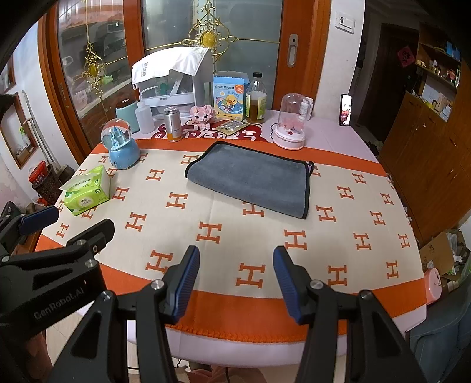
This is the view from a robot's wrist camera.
Along whichever side is longest, how long is the towel? I need it in meters.
0.299

Estimate the distance between the camera and the towel. I need it in meters.
0.430

